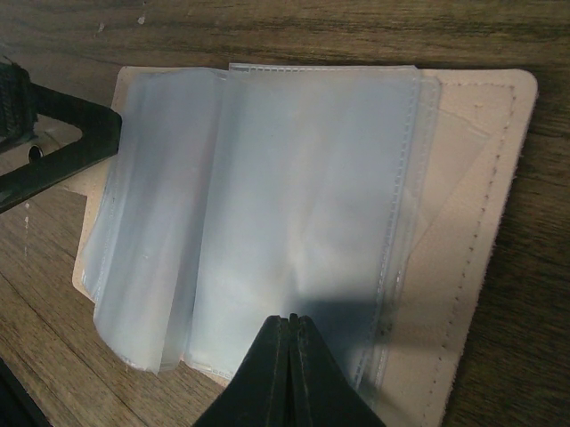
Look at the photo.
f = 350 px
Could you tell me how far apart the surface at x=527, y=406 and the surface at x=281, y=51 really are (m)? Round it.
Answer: 0.12 meters
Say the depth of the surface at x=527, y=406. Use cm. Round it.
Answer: 7 centimeters
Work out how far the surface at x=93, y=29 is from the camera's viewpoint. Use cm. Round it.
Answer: 18 centimeters
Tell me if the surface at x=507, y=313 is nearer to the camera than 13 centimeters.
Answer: Yes
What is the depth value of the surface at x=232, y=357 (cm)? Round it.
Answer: 11 centimeters
